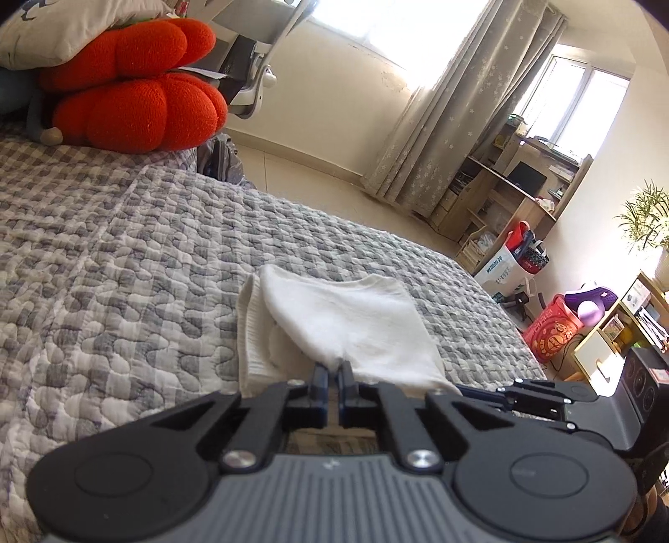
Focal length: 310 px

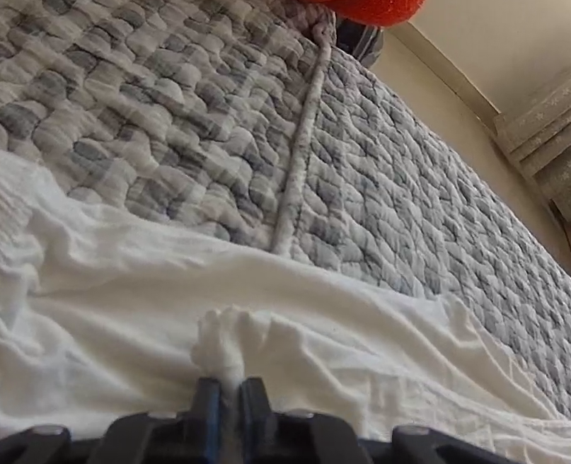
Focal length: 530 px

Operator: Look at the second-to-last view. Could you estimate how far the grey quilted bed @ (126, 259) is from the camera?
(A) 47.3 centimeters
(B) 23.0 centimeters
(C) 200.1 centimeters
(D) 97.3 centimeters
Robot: (B)
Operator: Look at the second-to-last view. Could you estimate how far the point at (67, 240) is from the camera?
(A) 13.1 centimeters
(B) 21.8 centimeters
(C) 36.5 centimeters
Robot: (B)
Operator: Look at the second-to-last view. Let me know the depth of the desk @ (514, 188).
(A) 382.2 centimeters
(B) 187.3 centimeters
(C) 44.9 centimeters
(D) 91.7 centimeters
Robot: (B)
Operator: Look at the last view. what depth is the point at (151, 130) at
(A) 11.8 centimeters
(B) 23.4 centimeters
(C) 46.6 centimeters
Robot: (B)
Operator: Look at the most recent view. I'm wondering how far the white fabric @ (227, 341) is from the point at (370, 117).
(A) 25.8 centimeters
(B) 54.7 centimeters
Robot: (A)
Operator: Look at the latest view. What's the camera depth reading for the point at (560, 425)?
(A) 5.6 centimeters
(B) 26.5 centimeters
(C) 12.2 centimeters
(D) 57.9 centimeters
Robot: (B)
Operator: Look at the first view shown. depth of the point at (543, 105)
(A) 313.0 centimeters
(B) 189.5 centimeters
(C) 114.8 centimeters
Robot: (B)
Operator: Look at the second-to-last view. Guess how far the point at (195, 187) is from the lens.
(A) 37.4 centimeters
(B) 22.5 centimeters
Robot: (A)
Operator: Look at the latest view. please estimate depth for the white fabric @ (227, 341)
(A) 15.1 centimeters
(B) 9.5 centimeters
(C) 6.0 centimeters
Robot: (A)
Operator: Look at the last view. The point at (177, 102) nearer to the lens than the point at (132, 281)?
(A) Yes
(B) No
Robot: (B)
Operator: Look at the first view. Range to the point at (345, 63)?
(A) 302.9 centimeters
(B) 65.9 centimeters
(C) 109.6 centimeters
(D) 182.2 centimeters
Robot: (D)
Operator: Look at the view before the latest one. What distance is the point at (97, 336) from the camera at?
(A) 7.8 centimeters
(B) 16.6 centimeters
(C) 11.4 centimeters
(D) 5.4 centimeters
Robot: (B)
